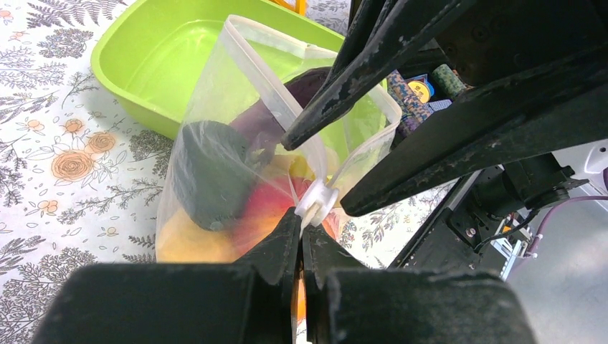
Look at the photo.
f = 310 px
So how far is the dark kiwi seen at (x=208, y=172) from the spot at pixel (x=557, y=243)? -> Around 621 millimetres.
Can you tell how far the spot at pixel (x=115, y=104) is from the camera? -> Around 399 millimetres.
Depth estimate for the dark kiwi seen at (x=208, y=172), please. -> Around 174 millimetres.
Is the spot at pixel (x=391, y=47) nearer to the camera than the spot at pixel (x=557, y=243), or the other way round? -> The spot at pixel (x=391, y=47).
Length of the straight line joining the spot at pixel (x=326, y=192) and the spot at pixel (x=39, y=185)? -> Around 356 millimetres.
